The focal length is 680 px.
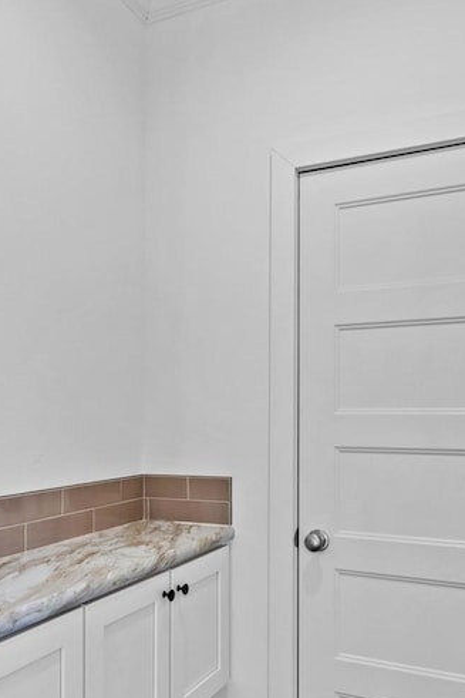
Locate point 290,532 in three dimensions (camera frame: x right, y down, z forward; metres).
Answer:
(0.17, 0.56, 2.05)

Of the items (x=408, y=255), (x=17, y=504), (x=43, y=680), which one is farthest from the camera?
(x=408, y=255)

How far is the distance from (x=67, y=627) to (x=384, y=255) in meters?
1.31

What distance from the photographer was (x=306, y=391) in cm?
208

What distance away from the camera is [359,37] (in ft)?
6.89

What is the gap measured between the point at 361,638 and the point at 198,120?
5.57 feet

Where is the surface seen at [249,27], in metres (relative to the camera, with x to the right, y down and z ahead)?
(0.05, -1.02, 2.26)

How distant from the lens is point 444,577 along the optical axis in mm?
1873

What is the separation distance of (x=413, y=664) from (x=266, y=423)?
0.79 m

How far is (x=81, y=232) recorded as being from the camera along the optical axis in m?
2.03

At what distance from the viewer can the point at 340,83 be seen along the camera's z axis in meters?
2.11

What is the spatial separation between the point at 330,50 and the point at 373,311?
0.80 m

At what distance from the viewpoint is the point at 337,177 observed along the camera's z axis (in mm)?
2085

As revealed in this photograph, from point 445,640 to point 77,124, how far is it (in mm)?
1799

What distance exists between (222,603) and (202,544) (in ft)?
0.87

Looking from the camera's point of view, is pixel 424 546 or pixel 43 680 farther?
pixel 424 546

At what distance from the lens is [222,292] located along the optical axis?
7.24 ft

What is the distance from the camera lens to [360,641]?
1.96 metres

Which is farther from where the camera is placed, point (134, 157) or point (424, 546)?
point (134, 157)

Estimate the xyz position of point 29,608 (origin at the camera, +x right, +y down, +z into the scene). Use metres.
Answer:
(-0.39, 0.49, 1.23)

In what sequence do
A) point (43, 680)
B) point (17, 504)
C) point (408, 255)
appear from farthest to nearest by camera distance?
point (408, 255)
point (17, 504)
point (43, 680)

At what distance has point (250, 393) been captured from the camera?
2.14 metres

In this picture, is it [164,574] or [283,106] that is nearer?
[164,574]
